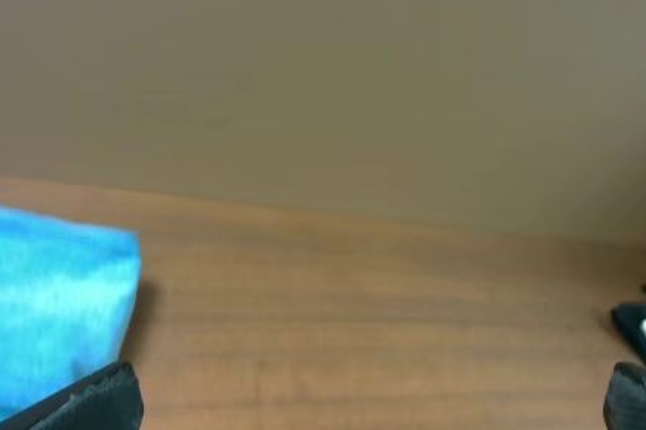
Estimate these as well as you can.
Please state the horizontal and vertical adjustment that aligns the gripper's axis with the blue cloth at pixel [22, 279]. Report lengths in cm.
Left by 26.8 centimetres; down by 12.9 centimetres.
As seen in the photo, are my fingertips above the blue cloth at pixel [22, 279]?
No.
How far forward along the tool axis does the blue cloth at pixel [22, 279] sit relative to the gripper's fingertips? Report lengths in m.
0.231 metres.
